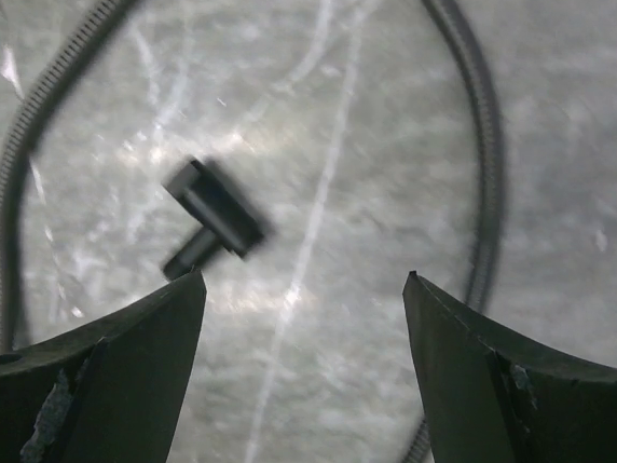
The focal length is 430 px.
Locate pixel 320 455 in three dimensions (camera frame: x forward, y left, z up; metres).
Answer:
(0.280, -0.008, -0.149)

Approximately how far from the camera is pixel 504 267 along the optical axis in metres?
0.24

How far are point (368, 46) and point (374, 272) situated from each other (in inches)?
5.01

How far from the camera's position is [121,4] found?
25.0cm

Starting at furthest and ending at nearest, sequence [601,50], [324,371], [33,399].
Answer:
1. [324,371]
2. [601,50]
3. [33,399]

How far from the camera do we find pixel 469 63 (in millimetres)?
219

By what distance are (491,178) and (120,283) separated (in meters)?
0.24

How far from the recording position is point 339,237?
0.25 metres

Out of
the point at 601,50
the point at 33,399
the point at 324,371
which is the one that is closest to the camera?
the point at 33,399

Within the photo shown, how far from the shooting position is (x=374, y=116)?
0.24 m

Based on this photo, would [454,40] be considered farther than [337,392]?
No

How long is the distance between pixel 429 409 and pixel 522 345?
4.1 cm

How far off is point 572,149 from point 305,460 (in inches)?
9.88

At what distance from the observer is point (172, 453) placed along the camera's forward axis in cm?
30.0

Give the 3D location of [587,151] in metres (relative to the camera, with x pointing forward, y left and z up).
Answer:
(0.221, -0.149, 0.043)

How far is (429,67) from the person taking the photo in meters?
0.23

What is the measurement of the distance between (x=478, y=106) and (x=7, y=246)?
315 millimetres

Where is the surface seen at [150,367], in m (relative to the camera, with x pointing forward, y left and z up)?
(0.105, 0.039, -0.034)

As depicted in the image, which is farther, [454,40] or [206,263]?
[206,263]

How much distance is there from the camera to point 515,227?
0.766ft

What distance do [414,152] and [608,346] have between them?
0.16 meters

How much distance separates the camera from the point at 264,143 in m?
0.25
